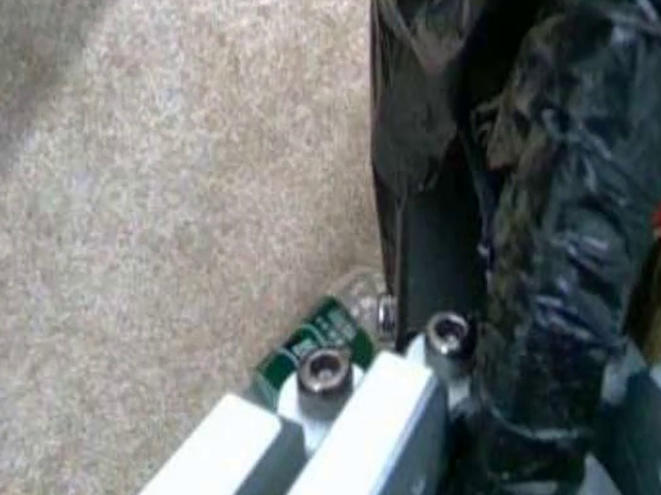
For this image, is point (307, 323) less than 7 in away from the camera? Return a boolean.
false
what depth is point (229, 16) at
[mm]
approximately 505 mm
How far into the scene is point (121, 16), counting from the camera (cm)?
approximately 49.1 cm
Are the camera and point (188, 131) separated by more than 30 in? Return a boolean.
false
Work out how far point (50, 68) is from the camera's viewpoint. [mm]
approximately 465 mm
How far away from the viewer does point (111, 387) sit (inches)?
approximately 15.4 in
